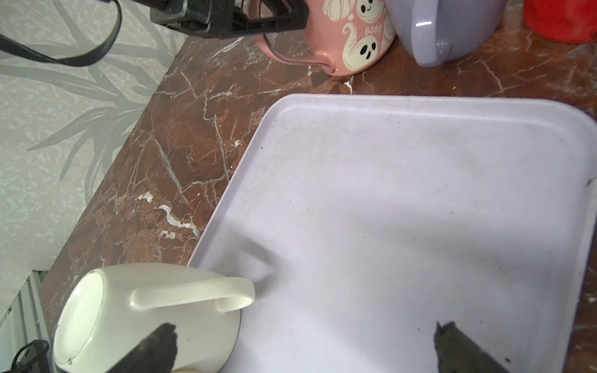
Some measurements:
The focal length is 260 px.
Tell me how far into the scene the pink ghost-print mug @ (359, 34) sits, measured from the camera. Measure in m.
0.232 meters
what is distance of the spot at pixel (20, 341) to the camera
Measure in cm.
45.2 centimeters
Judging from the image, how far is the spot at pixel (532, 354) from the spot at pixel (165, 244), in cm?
35.1 centimeters
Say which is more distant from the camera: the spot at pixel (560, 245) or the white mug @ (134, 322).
the white mug @ (134, 322)
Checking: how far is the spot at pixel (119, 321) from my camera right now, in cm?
15.7 centimeters
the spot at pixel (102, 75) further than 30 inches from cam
nope
